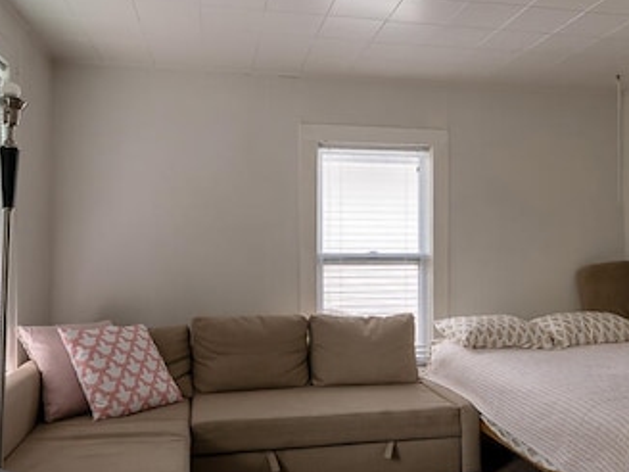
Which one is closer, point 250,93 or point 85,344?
point 85,344

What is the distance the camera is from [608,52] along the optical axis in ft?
11.6

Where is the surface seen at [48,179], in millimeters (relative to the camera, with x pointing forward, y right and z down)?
(3424, -1658, -343)

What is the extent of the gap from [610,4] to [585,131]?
61.5 inches

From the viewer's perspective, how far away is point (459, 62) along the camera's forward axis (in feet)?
12.0

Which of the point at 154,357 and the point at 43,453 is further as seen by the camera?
the point at 154,357

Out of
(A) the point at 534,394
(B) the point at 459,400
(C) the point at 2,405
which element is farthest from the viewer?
(B) the point at 459,400

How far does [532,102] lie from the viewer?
423 cm

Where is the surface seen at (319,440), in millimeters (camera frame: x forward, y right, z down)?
(2722, 23, 1048)

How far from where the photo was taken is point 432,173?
3.99 m

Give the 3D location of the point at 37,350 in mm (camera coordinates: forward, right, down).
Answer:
(2716, -1405, 583)

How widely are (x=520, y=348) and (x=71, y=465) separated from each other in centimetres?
268

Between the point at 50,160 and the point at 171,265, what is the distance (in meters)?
0.99

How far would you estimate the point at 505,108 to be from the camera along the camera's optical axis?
13.7 ft

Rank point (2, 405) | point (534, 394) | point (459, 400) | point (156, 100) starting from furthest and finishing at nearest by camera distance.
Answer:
1. point (156, 100)
2. point (459, 400)
3. point (534, 394)
4. point (2, 405)

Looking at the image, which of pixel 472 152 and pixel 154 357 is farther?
pixel 472 152

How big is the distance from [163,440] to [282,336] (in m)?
1.16

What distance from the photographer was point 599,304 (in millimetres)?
4008

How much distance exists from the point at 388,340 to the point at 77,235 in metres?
2.10

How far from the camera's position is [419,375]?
3.58 metres

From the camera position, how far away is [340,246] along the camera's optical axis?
3.90 m

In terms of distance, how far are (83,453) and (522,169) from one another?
3488 mm

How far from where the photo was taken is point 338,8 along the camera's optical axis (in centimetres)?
288
